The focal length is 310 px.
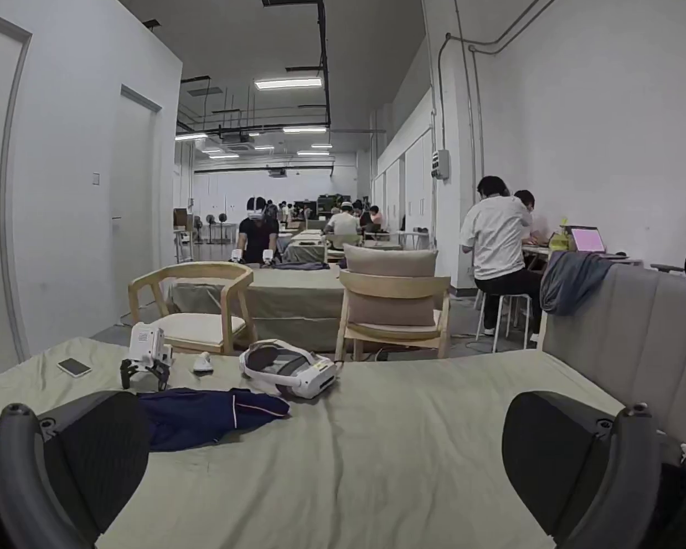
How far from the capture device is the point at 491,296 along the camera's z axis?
2.354 metres

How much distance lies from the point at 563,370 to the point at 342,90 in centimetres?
890.3

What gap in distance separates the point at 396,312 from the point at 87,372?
4.182 feet

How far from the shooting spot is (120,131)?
2277 mm

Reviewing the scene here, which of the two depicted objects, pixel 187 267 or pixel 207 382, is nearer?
pixel 207 382

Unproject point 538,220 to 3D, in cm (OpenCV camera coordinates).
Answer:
(202.9, -52.0, 283.8)

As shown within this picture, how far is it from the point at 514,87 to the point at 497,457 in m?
3.867

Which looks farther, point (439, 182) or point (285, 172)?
point (285, 172)

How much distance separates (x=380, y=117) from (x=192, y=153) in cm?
527.0

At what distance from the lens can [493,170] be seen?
11.202 feet

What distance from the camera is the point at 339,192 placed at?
25.398ft

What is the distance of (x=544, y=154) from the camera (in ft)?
8.556

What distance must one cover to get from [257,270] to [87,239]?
5.005 ft

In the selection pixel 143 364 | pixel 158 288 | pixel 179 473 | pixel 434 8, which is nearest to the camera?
pixel 179 473

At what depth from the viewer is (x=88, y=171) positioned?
1901 mm

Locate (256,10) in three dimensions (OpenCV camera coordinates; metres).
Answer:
(-1.694, -5.257, 4.648)

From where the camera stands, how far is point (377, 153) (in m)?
7.686

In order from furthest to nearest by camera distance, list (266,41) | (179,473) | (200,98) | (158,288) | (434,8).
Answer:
(200,98) > (266,41) > (434,8) > (158,288) > (179,473)

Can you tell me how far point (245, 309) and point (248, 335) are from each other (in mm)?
161

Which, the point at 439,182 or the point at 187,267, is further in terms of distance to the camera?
the point at 439,182

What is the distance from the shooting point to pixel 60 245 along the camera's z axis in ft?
5.506

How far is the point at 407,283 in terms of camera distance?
4.349 feet

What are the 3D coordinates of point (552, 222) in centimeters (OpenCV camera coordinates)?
(203.9, -46.0, 260.2)
